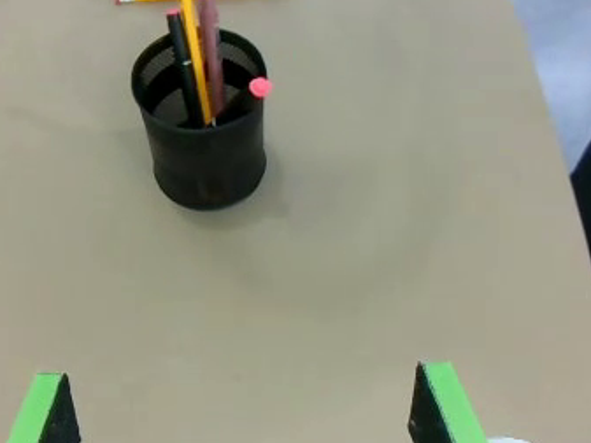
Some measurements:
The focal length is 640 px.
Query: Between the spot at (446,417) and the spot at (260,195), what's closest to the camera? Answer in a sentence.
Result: Measured from the camera, the closer of the spot at (446,417) and the spot at (260,195) is the spot at (446,417).
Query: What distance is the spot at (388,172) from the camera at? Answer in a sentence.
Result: The spot at (388,172) lies at roughly 46.5 centimeters from the camera.
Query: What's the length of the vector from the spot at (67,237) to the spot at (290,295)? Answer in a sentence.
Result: The estimated distance from the spot at (290,295) to the spot at (67,237) is 16.1 centimeters.
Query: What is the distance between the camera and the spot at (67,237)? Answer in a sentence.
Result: Looking through the camera, the spot at (67,237) is about 42.8 centimeters away.
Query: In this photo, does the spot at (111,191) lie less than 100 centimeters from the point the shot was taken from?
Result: Yes.
